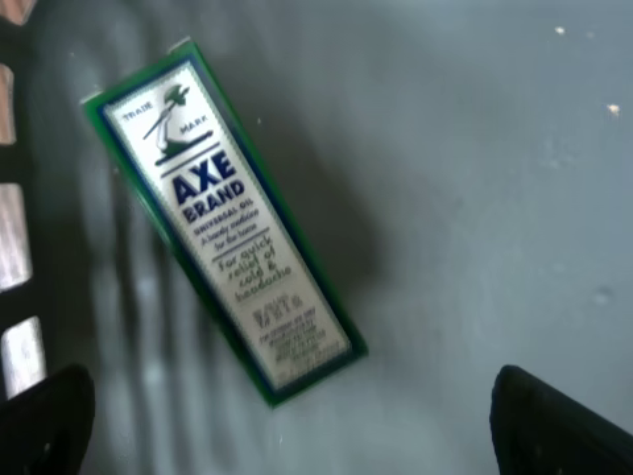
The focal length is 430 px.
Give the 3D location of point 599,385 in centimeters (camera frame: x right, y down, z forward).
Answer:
(9.9, 5.2, 15.7)

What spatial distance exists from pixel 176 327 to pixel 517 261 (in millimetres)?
115

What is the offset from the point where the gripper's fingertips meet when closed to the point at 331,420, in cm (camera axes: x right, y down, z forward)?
(1.3, 2.7, 4.9)

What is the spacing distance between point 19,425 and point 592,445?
0.092 meters

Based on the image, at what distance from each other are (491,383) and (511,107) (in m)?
0.093

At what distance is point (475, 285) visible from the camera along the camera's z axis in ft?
0.480

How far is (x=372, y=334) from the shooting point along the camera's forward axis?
14.4 cm

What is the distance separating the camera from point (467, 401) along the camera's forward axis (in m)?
0.150

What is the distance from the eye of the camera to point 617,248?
15.2 centimetres

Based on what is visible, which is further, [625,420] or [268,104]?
[625,420]

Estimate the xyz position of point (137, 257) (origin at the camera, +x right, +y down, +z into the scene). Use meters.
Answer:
(-0.056, 0.006, 0.131)

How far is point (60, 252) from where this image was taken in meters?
0.126

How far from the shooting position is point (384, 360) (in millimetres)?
145

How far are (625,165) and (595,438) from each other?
0.377 ft

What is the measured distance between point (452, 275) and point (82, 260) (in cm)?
11.9

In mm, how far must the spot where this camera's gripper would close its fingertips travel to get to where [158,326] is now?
57

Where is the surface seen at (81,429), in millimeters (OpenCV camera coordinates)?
(-50, 41, 88)

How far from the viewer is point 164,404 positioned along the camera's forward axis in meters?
0.134

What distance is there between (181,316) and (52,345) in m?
0.041

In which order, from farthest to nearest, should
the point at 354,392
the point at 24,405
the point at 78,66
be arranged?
the point at 354,392 > the point at 78,66 > the point at 24,405

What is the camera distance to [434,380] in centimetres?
14.8

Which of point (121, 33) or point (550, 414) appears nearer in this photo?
point (550, 414)

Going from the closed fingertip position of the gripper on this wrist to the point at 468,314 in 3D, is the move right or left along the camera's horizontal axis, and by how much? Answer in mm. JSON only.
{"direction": "right", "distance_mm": 58}

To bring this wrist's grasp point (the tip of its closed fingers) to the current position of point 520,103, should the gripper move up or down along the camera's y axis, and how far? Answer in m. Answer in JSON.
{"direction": "up", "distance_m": 0.078}

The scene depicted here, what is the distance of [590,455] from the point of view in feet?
0.231

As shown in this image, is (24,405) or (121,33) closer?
(24,405)

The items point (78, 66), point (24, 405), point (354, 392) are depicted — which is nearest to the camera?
point (24, 405)
